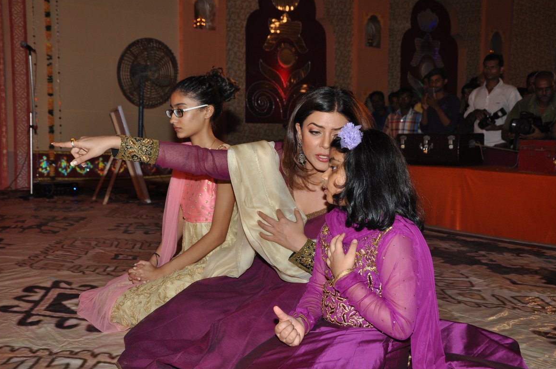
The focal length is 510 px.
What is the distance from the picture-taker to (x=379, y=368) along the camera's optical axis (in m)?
1.56

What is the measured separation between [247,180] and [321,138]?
377 mm

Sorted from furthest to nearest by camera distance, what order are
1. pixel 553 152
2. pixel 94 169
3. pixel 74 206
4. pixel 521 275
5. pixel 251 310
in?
pixel 94 169 → pixel 74 206 → pixel 553 152 → pixel 521 275 → pixel 251 310

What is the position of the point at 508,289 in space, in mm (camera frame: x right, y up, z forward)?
(1474, -674, 3290)

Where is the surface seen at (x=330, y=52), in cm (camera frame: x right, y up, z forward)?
(103, 257, 1000)

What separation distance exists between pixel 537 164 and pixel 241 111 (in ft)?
18.8

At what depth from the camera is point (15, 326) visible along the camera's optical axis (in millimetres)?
2542

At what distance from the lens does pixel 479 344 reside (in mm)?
1806

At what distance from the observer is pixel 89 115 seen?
8.06 m

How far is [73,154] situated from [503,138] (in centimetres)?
465

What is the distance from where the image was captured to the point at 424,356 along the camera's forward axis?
5.15 ft

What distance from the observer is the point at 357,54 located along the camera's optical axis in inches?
398

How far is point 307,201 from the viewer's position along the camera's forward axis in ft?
8.07

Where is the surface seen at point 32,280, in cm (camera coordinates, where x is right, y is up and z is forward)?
(-159, -62, 333)

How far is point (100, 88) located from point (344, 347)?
747cm

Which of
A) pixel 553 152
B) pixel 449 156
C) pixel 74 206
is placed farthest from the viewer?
pixel 74 206

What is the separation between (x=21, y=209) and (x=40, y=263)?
106 inches

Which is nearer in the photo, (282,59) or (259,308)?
(259,308)

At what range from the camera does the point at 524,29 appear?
12.1 m

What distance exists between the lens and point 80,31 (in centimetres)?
785

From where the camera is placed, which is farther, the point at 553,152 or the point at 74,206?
the point at 74,206

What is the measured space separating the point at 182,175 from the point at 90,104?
5.95m

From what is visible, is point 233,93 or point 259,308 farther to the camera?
point 233,93
